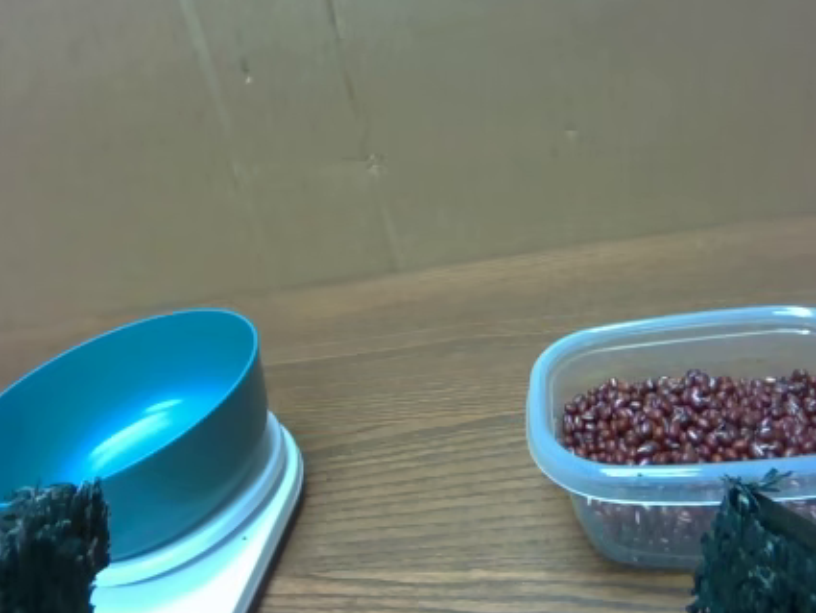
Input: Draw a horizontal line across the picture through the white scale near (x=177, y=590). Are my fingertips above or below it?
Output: above
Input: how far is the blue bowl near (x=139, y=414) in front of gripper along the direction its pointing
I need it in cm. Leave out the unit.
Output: 26.7
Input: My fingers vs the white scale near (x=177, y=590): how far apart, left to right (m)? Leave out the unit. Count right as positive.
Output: -0.117
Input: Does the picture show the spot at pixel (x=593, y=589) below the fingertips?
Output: yes
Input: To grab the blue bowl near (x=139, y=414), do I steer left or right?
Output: left
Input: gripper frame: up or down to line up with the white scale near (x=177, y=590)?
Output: down
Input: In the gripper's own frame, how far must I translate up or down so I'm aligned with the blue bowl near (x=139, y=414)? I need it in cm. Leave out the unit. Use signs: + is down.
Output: 17.5
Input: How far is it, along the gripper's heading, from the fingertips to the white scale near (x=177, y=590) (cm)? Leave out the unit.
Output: 14.3
